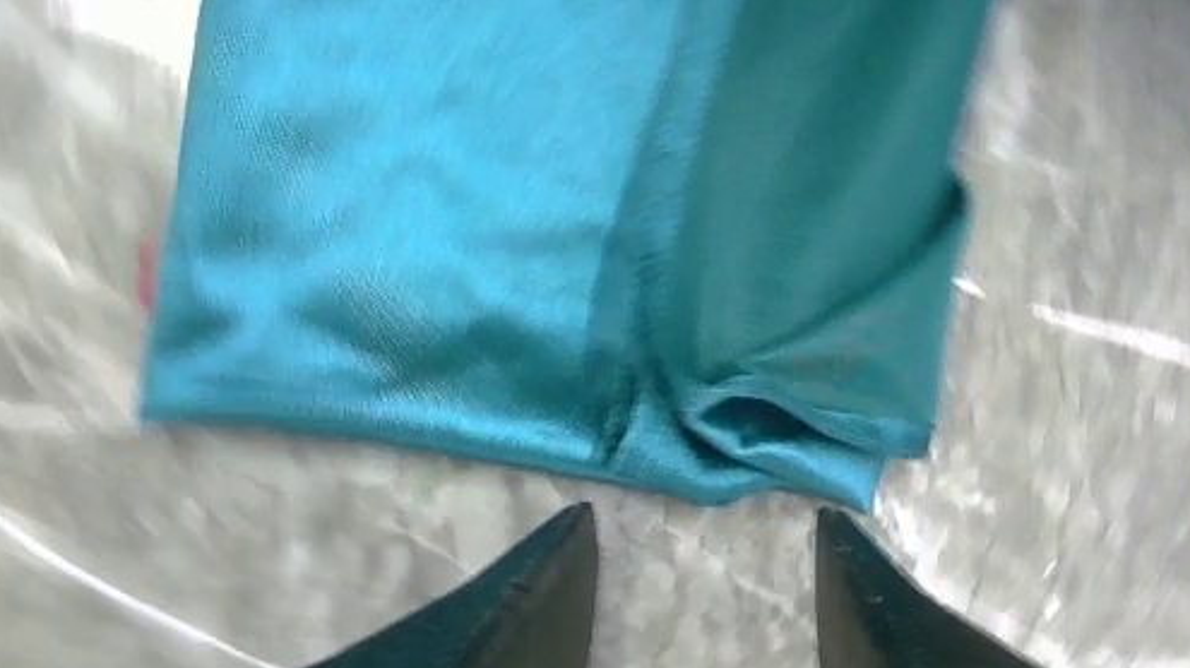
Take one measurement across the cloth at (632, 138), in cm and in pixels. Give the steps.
True span ≈ 17.1 cm
Opposite edges: (192, 73), (960, 187)
Span in the image = √((960 - 192)² + (187 - 73)²) = 776 px
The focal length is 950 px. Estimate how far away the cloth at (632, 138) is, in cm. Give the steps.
Distance = focal length · true span / span in the image = 950 · 17.1 / 776 = 20.9 cm
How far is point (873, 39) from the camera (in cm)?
22.1
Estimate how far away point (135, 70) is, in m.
0.184
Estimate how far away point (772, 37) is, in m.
0.213
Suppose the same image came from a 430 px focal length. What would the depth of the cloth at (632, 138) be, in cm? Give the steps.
Distance = focal length · true span / span in the image = 430 · 17.1 / 776 = 9.5 cm
